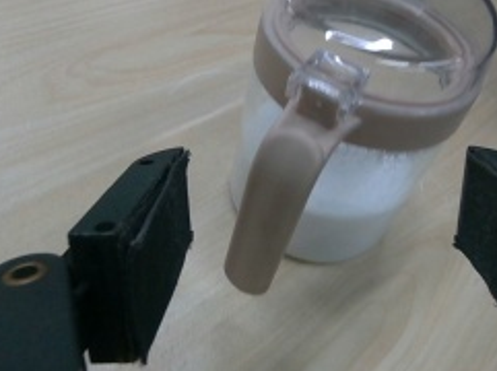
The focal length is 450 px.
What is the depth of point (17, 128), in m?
0.211
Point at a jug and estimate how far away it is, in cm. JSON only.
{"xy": [376, 36], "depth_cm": 16.8}
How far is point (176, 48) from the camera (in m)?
0.280
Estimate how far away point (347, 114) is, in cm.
12.5
